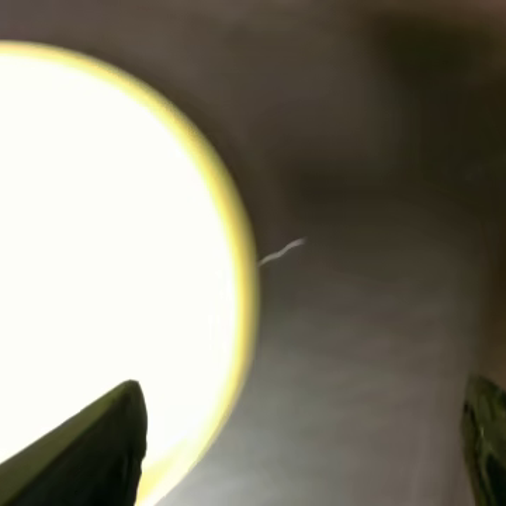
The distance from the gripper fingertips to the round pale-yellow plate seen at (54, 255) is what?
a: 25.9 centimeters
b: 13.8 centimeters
b

